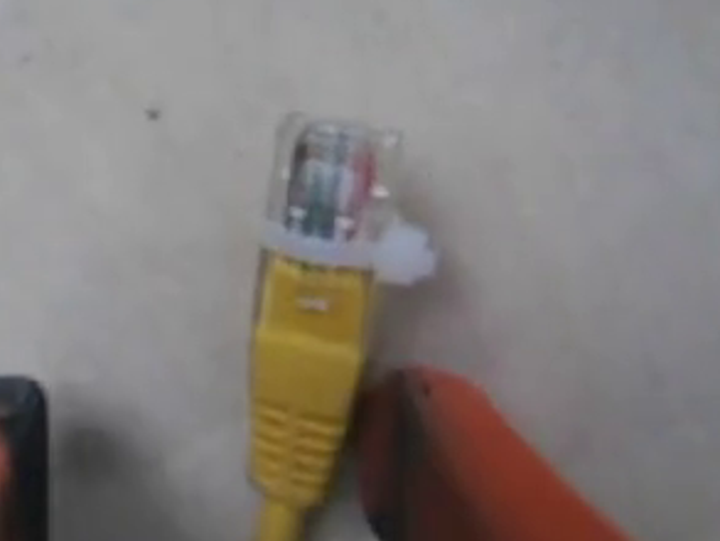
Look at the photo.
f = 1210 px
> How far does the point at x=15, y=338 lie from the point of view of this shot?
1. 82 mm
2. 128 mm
2. 128 mm
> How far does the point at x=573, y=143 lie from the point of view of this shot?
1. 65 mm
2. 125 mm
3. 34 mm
2. 125 mm
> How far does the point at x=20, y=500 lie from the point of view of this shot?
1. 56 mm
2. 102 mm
2. 102 mm
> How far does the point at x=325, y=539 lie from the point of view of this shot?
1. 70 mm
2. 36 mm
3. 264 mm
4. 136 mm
4. 136 mm
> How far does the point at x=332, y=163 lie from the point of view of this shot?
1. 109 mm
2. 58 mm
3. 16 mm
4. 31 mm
1. 109 mm
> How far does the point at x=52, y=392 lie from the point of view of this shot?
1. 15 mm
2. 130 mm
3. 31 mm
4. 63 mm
2. 130 mm
